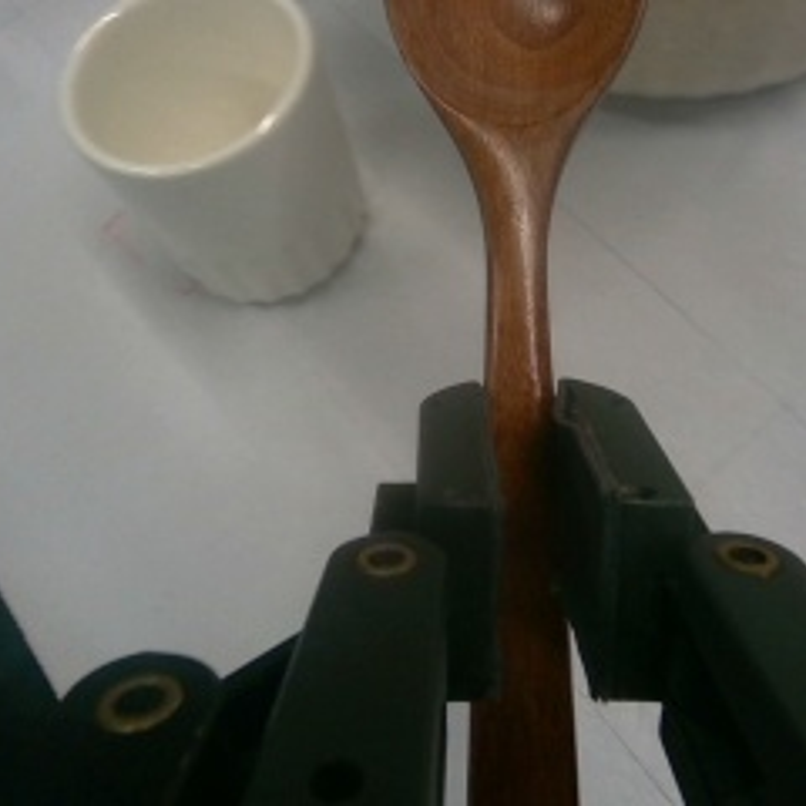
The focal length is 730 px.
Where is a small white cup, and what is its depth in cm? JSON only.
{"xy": [203, 119], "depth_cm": 21.5}
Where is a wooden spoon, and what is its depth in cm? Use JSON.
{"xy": [512, 58], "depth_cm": 10.1}
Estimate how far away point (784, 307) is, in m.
0.21
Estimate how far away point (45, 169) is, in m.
0.26
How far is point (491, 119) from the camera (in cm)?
10.2
